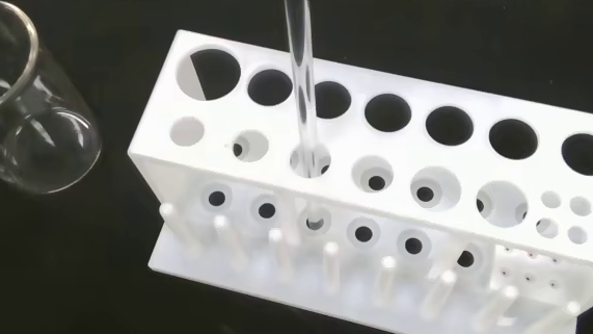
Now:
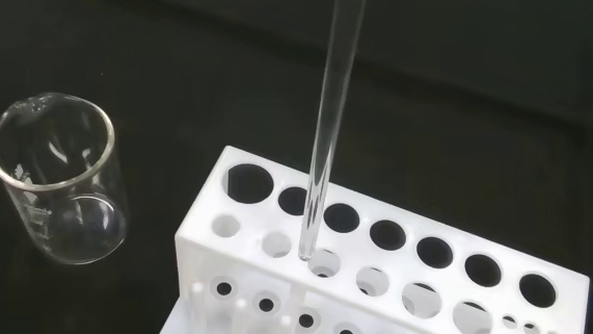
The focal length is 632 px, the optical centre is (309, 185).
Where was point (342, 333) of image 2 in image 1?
[358, 231]
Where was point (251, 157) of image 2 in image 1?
[210, 40]
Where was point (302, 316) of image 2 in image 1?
[307, 220]
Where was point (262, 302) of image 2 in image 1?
[262, 208]
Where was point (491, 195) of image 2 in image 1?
[528, 38]
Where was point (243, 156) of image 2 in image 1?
[200, 40]
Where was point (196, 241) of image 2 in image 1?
[153, 156]
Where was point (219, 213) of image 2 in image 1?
[178, 117]
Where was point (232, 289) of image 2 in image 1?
[226, 198]
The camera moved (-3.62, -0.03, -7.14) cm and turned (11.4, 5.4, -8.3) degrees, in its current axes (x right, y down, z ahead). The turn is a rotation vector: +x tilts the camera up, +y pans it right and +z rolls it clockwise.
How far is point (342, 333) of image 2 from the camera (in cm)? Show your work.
Same point in image 1: (358, 231)
Lens distortion: small
Without the rotation = (358, 231) rotated by (-11.4, -5.4, 8.3) degrees = (282, 363)
Parallax in x = 282 − 342 = -60 px
Pixels from centre = 282 − 309 = -27 px
Depth = (focal length × move right − pixels from centre × move ahead) / parallax = (632 × (-3.62) − (-27) × (-7.14)) / (-60) = (-2287.84 − 192.78) / (-60) = -2480.62 / (-60) = 41.3 cm
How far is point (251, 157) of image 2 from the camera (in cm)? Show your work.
Same point in image 1: (210, 40)
Lens distortion: small
Without the rotation = (210, 40) rotated by (-11.4, -5.4, 8.3) degrees = (164, 150)
Parallax in x = 164 − 251 = -87 px
Pixels from centre = 164 − 309 = -145 px
Depth = (focal length × move right − pixels from centre × move ahead) / parallax = (632 × (-3.62) − (-145) × (-7.14)) / (-87) = (-2287.84 − 1035.3) / (-87) = -3323.14 / (-87) = 38.2 cm
